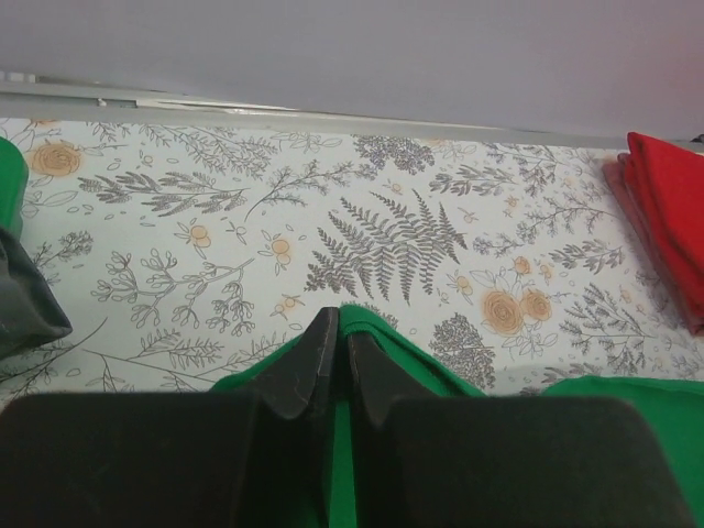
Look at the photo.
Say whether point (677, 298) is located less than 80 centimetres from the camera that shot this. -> yep
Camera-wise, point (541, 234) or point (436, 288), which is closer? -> point (436, 288)
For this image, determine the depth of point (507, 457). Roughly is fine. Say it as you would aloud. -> three centimetres
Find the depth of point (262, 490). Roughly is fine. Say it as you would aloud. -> four centimetres
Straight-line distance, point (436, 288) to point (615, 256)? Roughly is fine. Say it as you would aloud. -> twenty-three centimetres
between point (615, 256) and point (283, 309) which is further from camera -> point (615, 256)
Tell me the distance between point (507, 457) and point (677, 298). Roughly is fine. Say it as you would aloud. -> fifty-three centimetres
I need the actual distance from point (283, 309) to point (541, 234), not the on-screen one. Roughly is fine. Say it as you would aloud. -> twenty-seven centimetres
